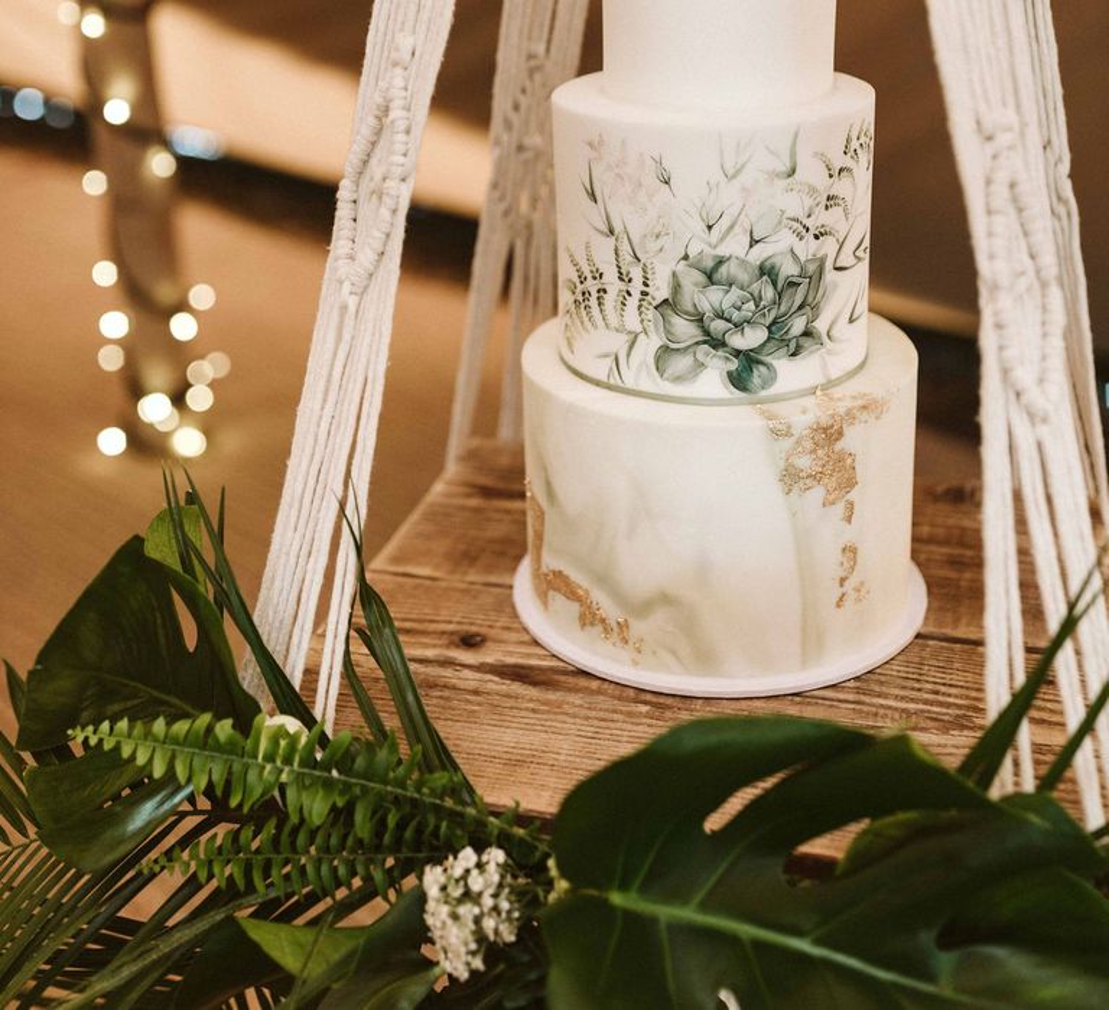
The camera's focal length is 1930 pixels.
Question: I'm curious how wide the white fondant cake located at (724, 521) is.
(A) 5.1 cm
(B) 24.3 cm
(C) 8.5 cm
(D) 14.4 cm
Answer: B

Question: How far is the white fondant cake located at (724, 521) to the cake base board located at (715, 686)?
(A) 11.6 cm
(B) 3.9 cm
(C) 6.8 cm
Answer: A

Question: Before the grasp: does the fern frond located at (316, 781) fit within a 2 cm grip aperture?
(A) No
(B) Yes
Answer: A

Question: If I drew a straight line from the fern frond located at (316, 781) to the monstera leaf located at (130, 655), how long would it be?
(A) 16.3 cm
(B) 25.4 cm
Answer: A

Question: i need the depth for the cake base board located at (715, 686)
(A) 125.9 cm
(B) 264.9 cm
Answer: A

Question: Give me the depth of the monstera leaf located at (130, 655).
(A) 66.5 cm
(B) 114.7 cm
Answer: B

